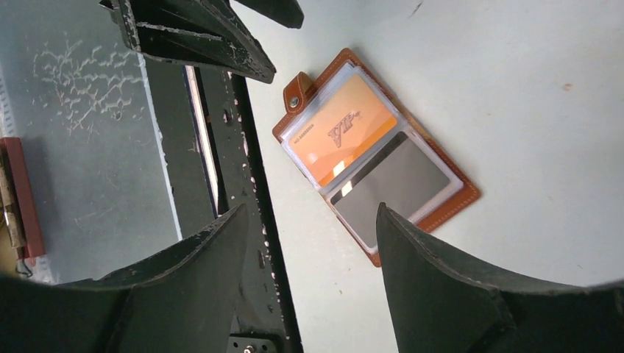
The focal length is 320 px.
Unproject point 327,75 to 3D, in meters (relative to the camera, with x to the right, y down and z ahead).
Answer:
(0.011, -0.086, 0.269)

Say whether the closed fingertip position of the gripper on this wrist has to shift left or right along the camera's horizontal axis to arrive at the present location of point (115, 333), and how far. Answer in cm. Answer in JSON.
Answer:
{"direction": "left", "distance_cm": 3.2}

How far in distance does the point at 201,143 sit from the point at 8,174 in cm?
38.5

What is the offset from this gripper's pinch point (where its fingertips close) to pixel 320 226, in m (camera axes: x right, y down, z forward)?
(0.007, 0.030, 0.147)

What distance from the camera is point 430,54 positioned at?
0.238 meters

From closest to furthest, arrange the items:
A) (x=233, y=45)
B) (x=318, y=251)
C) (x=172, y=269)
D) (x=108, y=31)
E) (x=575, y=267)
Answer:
(x=172, y=269)
(x=233, y=45)
(x=575, y=267)
(x=318, y=251)
(x=108, y=31)

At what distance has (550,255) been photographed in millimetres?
218

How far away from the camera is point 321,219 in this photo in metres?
0.295

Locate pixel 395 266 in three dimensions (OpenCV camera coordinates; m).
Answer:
(0.029, 0.032, 0.114)

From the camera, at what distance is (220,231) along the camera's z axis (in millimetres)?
107

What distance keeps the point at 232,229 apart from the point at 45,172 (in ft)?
1.800

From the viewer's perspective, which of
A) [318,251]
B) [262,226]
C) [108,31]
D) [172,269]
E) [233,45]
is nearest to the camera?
[172,269]

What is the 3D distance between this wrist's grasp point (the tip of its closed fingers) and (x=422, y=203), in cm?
12.4

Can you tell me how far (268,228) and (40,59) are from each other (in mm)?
453

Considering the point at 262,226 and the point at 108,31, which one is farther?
the point at 108,31

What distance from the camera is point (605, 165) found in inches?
7.88

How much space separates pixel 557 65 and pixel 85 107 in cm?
52.6

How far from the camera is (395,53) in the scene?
0.249m

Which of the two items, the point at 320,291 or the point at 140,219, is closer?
the point at 320,291

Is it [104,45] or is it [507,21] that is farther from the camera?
[104,45]

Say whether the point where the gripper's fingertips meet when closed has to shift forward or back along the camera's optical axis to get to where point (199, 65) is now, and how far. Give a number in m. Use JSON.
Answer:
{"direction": "forward", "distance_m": 0.049}

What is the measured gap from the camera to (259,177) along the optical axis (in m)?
0.323

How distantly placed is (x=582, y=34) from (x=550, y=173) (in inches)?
3.49

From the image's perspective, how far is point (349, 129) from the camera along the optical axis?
0.260 meters

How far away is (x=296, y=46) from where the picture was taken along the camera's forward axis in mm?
286

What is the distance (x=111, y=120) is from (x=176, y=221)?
6.49 inches

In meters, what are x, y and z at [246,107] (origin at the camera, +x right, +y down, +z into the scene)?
(-0.070, -0.071, 0.325)
